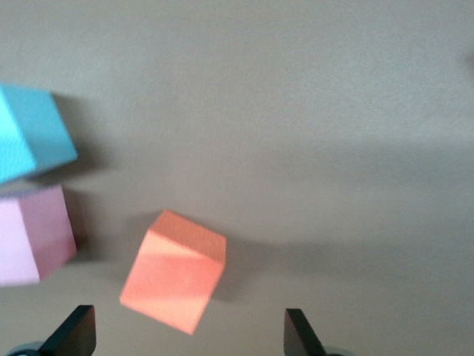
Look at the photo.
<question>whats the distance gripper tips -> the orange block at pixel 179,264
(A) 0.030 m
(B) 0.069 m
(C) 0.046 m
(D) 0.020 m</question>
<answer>B</answer>
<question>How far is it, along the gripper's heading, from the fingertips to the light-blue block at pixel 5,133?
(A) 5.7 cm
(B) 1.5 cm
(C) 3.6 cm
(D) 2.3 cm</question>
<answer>A</answer>
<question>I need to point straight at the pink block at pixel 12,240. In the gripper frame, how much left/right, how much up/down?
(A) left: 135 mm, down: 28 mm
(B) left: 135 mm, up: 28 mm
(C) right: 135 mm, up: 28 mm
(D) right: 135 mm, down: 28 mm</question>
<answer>B</answer>
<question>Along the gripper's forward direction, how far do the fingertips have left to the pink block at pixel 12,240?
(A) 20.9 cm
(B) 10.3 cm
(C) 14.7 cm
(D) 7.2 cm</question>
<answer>D</answer>
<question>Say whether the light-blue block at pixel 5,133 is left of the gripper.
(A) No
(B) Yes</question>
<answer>B</answer>
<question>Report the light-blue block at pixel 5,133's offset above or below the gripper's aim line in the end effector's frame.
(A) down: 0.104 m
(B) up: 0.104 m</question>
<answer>B</answer>
